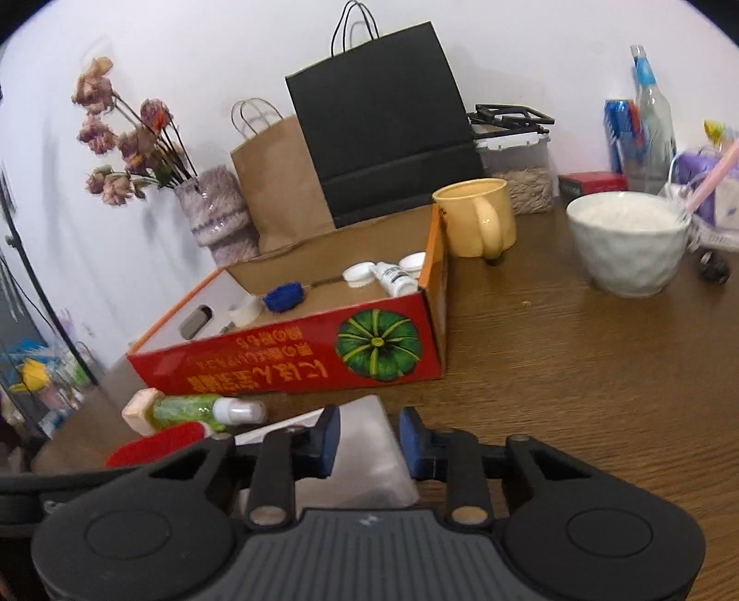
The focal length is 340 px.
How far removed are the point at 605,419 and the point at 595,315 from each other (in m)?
0.108

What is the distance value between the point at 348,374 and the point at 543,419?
0.453ft

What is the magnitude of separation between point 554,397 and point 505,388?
0.034m

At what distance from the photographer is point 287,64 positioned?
19.37 inches

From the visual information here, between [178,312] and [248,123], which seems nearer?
[178,312]

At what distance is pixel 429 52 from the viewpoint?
1.157 ft

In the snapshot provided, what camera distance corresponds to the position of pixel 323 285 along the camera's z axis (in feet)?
1.519

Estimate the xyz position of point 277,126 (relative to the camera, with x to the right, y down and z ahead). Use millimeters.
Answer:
(-172, -378, 530)

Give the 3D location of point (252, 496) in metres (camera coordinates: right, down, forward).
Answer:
(-0.024, 0.033, 0.061)

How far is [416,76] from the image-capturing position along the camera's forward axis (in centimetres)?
38.1

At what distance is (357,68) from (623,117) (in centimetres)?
42.4

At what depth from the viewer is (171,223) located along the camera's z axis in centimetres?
80.1

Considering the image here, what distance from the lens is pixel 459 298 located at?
32.2cm

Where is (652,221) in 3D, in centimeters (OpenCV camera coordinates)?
(24.8, -9.9, 21.6)

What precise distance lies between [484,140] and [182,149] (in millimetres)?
625

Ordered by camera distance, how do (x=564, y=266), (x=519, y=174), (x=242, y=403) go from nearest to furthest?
1. (x=242, y=403)
2. (x=564, y=266)
3. (x=519, y=174)

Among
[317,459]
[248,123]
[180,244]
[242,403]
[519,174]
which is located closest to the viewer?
[317,459]

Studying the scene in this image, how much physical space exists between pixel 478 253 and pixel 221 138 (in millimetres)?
616

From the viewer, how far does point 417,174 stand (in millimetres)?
469

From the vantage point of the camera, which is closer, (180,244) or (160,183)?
(160,183)

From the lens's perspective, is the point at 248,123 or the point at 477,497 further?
the point at 248,123

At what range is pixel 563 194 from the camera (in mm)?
473

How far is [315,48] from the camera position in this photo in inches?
18.28
